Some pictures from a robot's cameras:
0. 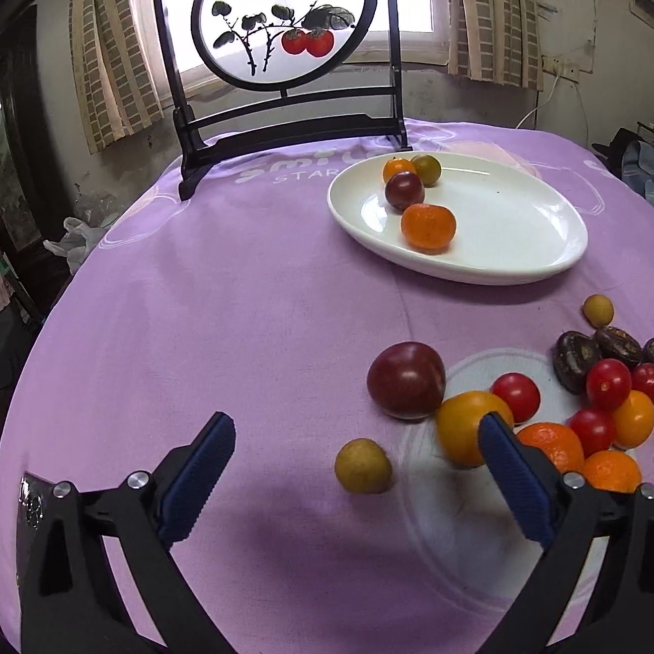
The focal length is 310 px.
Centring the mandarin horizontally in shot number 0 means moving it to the left.
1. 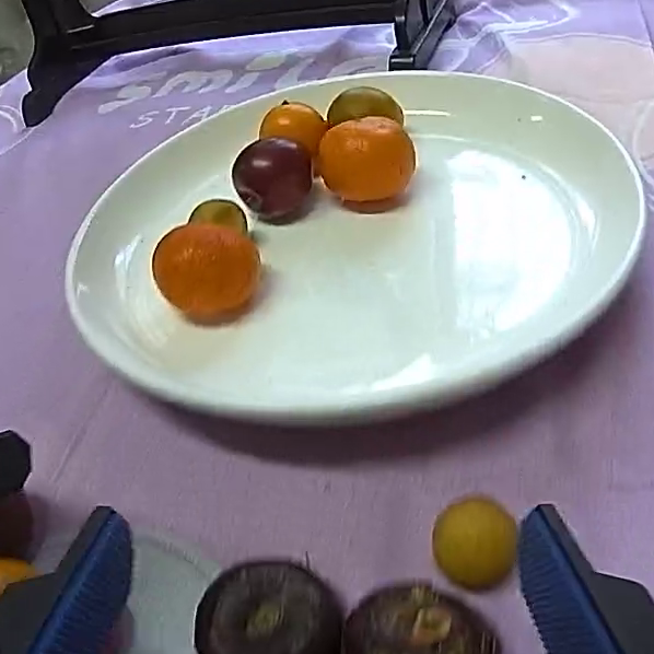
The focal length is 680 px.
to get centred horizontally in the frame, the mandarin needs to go right.
